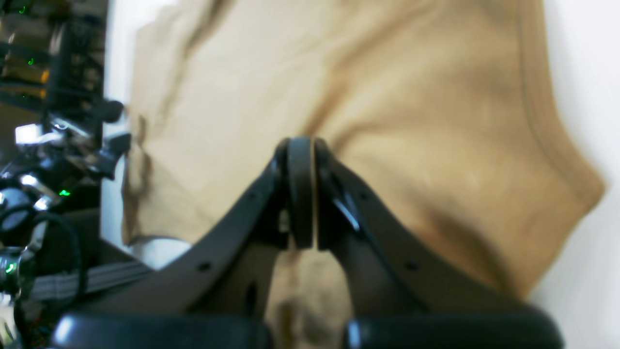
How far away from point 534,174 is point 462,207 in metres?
0.03

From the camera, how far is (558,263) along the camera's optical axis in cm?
10.2

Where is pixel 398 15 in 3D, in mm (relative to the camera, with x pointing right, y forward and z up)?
(52, 158, 95)

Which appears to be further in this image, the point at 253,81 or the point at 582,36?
the point at 253,81

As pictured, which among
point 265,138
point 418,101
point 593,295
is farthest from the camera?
point 265,138

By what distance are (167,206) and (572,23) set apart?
404mm

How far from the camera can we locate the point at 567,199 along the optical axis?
104 millimetres

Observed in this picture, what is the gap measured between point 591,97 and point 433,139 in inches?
2.36

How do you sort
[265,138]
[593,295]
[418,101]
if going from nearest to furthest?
1. [593,295]
2. [418,101]
3. [265,138]

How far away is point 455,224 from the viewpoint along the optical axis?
0.13m

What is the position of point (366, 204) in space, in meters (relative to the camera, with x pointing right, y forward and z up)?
(0.016, 0.079, -0.009)

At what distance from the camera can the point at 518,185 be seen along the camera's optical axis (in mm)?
115

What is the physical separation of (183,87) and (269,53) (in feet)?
0.55

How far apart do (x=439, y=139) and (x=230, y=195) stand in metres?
0.20

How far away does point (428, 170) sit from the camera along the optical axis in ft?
0.46

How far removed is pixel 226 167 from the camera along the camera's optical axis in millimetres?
270

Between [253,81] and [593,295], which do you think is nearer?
[593,295]

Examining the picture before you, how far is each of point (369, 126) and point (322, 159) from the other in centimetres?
7.7

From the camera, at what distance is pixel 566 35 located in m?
0.11

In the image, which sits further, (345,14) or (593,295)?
(345,14)

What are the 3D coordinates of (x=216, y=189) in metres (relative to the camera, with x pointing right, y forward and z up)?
(-0.100, 0.281, -0.016)

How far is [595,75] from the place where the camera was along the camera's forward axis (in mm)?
101

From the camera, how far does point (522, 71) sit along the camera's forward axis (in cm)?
11.7
